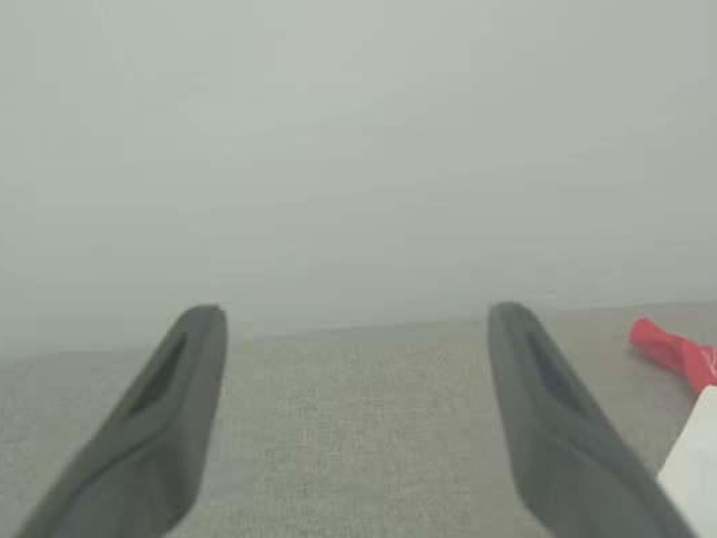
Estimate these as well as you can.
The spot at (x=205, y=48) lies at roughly 55.2 centimeters from the camera.
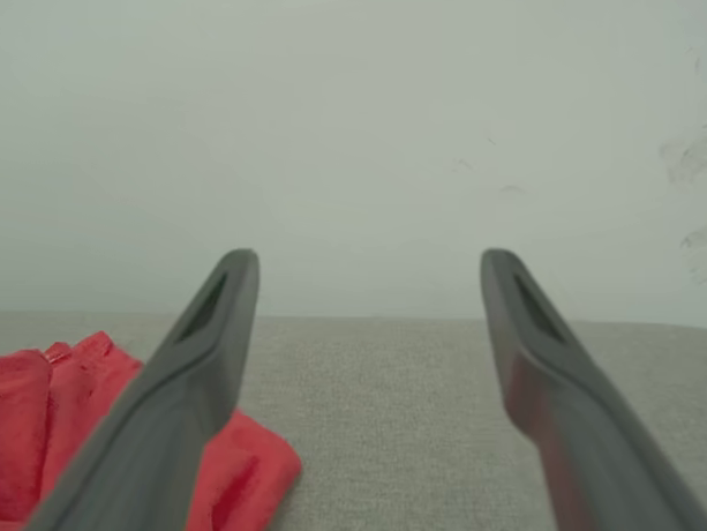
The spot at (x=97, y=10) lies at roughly 53.3 centimeters from the camera.
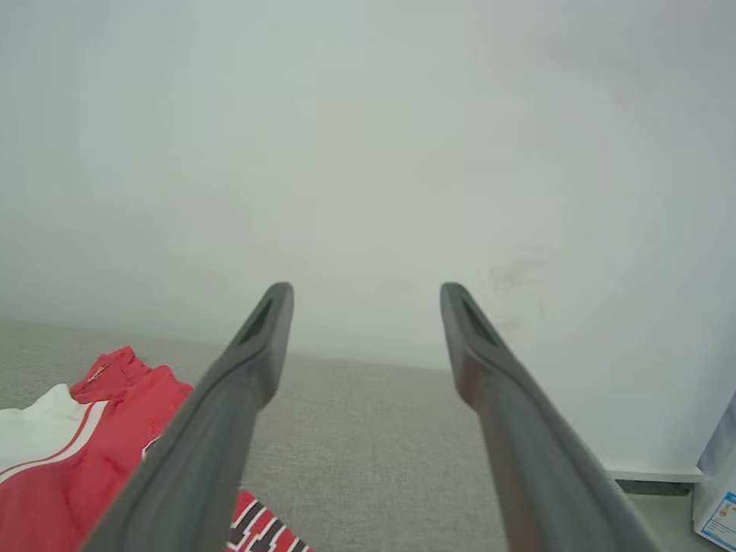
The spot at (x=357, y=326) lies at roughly 66.7 centimeters from the camera.
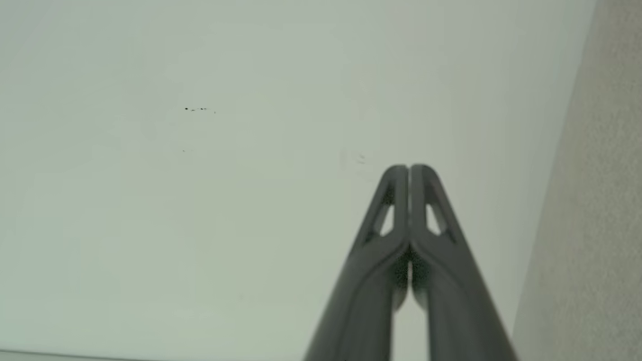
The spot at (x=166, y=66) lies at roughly 67.0 centimeters from the camera.
